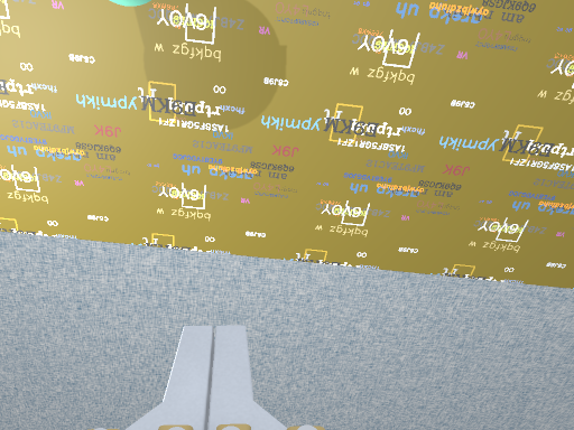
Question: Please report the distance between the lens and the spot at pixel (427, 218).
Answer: 59.1 centimeters

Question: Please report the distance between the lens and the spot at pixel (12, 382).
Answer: 189.1 centimeters

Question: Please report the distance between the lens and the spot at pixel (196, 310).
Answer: 168.4 centimeters

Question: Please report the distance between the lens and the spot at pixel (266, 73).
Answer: 48.6 centimeters

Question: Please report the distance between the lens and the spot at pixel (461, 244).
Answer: 61.4 centimeters

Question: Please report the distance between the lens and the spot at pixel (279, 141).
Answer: 52.9 centimeters

